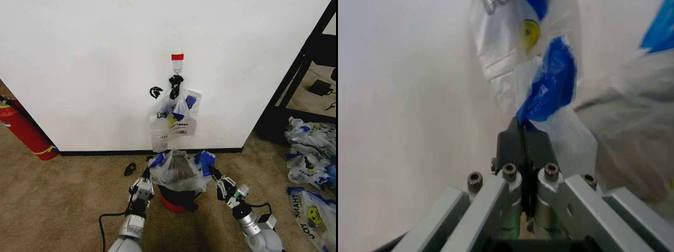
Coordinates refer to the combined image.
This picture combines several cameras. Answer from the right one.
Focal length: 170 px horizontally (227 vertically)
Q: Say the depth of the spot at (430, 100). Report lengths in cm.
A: 44.2
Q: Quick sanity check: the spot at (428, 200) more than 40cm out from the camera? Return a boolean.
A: true
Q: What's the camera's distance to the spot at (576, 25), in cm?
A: 46.9
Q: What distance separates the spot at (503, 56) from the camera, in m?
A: 0.360
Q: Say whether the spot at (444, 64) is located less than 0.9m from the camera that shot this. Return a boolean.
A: true
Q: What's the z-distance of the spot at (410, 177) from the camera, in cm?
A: 49.7
